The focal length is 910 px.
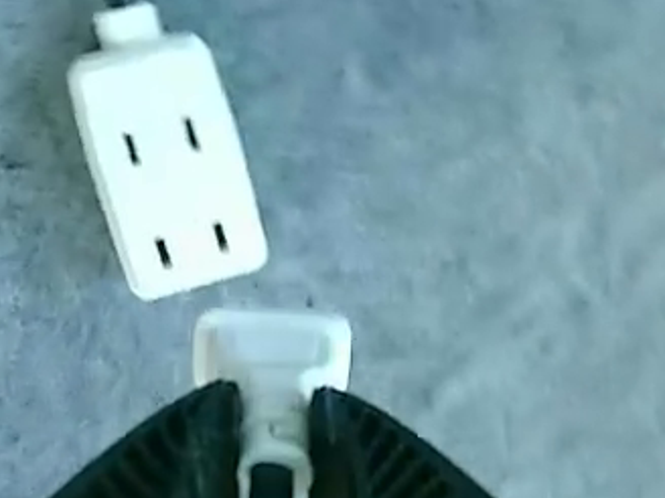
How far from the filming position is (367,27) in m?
0.20

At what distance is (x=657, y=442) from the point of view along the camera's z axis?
235 mm

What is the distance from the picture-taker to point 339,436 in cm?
11.8

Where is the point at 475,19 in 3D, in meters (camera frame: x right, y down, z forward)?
(0.031, -0.051, 0.201)

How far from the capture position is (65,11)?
188 millimetres

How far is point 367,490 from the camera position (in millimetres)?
107

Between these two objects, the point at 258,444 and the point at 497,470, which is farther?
the point at 497,470

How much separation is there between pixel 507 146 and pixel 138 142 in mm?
84

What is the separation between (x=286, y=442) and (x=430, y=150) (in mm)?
101

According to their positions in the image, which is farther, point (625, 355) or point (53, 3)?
point (625, 355)

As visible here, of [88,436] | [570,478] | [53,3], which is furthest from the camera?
[570,478]

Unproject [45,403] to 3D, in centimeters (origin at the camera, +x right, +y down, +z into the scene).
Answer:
(-6.5, 3.5, 20.8)

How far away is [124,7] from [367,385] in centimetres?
10.2

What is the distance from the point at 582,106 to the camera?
0.21 meters

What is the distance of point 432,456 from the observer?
0.11 meters

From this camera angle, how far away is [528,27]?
0.665 feet

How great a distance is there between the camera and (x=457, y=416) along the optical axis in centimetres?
22.5

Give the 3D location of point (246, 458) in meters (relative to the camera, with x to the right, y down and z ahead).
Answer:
(-0.011, 0.028, 0.120)

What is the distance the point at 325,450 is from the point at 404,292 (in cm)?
9.8

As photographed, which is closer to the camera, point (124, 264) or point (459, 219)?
point (124, 264)

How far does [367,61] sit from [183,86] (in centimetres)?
4.4

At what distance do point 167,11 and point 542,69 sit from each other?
84 mm

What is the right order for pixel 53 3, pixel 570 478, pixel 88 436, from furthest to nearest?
pixel 570 478 > pixel 88 436 > pixel 53 3
